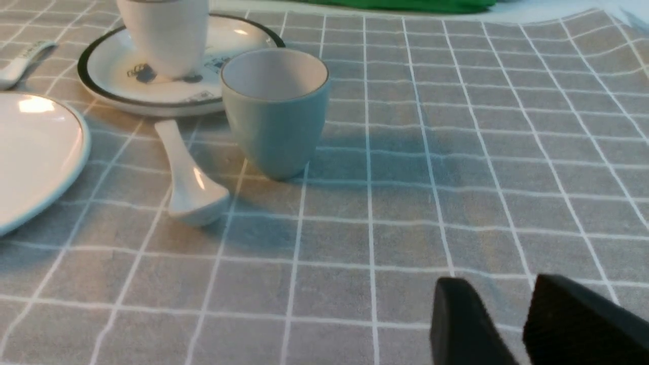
From the viewpoint of this photo, point [277, 67] is three hundred thirty-nine millimetres away.
The photo places point [503, 98] at a depth of four hundred fifty-one millimetres.
The distance between the lens and point [175, 168] is three hundred thirty-eight millimetres.
Depth-wise, of point [157, 52] and point [562, 207], the nearer is point [562, 207].
Seen from the camera, point [636, 160] lies at a depth of three hundred eighty-five millimetres.
The range from the camera to point [609, 205] is three hundred forty-three millimetres.
